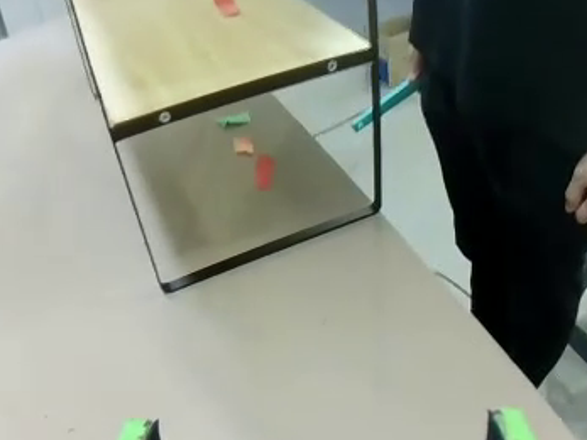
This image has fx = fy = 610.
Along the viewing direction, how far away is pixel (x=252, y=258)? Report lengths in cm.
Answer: Approximately 52.1 centimeters.
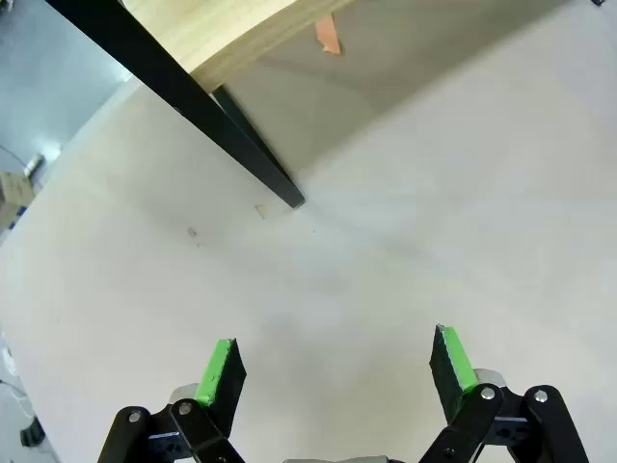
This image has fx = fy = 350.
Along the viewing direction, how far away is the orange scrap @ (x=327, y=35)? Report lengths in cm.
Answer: Approximately 26.9 centimeters.
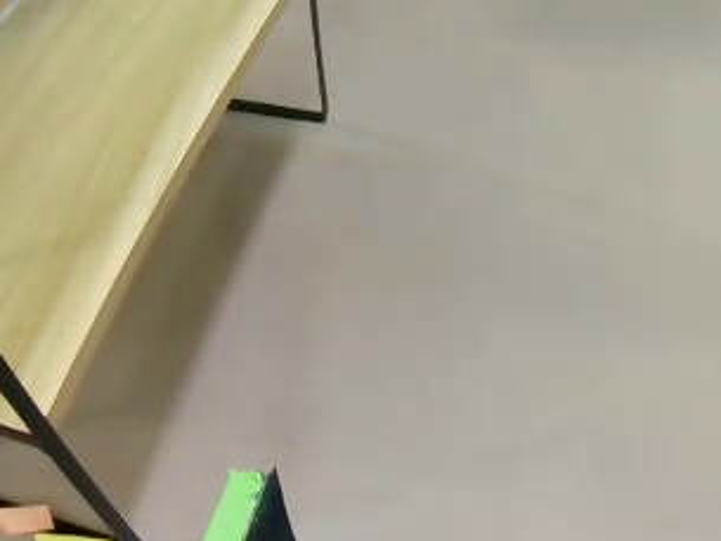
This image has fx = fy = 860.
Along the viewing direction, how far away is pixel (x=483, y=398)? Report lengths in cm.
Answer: Approximately 55.8 centimeters.
